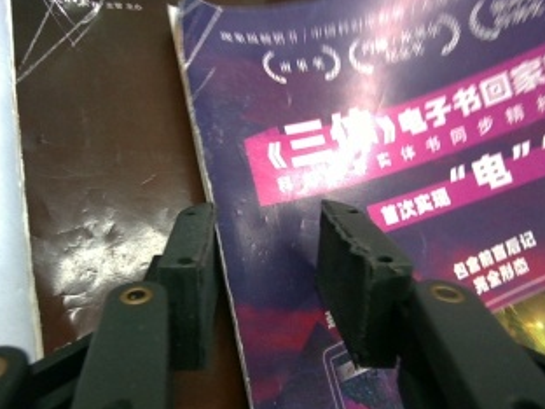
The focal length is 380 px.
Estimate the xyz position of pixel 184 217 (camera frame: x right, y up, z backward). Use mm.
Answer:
(-20, -3, -85)

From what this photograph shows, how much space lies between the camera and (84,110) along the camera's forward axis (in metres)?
0.12

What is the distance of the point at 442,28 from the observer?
146 mm

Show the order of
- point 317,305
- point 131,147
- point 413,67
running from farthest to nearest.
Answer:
1. point 413,67
2. point 131,147
3. point 317,305

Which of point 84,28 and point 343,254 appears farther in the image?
point 84,28

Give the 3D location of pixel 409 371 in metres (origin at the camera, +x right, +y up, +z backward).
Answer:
(0.024, -0.029, -0.068)

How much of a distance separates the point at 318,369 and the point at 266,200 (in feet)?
0.14

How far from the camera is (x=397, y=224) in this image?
11.1 cm

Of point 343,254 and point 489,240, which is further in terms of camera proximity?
point 489,240

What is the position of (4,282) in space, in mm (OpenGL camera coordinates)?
(-70, -20, -92)

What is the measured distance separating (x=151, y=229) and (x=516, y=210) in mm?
113

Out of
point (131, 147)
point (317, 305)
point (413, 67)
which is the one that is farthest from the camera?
point (413, 67)

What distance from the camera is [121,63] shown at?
0.13 meters

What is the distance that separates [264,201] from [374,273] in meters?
0.04

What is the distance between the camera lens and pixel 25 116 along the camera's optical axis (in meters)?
0.11

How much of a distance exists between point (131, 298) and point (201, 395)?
4.5 cm

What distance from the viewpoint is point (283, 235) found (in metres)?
0.10

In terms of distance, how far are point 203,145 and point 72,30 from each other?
7.1 cm

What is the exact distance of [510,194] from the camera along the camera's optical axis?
127 millimetres

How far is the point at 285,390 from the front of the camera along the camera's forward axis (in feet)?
0.27

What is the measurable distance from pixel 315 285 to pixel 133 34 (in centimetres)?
11.1

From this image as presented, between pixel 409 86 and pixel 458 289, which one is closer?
pixel 458 289

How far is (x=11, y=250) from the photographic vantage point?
0.10 m
